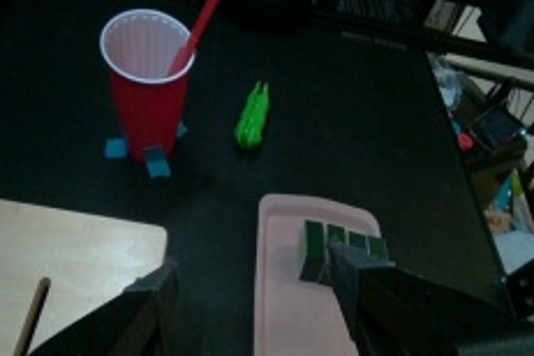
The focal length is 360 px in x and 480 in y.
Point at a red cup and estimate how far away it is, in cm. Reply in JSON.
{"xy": [139, 49], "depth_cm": 45.7}
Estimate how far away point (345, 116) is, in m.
0.592
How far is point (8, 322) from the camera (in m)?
0.227
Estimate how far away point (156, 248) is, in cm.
27.0
